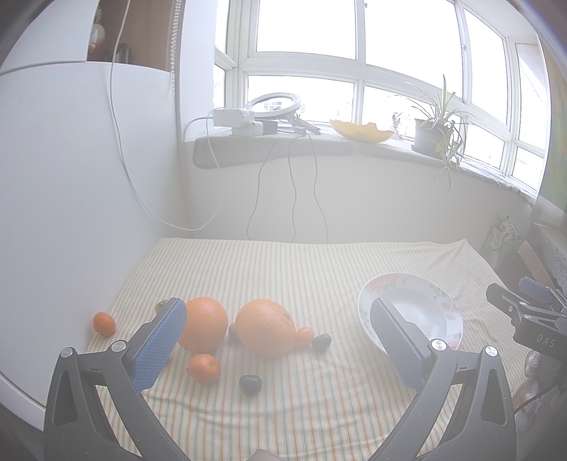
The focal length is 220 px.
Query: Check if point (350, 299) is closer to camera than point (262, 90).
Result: Yes.
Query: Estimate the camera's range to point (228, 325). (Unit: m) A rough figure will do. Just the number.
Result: 0.26
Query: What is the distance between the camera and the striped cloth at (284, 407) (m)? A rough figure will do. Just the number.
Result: 0.18
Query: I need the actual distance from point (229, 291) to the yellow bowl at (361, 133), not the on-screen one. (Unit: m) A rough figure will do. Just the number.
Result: 0.49
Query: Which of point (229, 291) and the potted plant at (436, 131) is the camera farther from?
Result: potted plant at (436, 131)
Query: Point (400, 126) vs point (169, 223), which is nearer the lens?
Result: point (169, 223)
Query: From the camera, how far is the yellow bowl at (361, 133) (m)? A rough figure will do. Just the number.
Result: 0.50
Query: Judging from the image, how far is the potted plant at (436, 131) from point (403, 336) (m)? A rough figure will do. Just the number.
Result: 0.64
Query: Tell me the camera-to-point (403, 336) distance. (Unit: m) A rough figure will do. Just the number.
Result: 0.07
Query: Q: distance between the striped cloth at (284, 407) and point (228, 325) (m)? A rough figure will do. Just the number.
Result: 0.12
